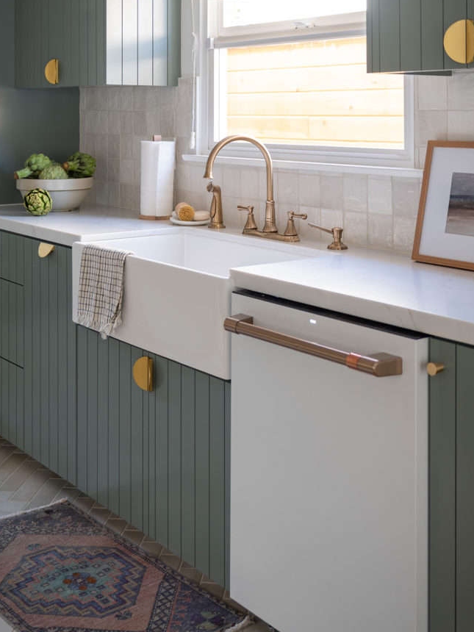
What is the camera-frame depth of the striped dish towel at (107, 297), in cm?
259.0
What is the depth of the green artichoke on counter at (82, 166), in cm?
364.5
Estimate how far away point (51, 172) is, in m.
3.506
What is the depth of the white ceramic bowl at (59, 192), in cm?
352.3
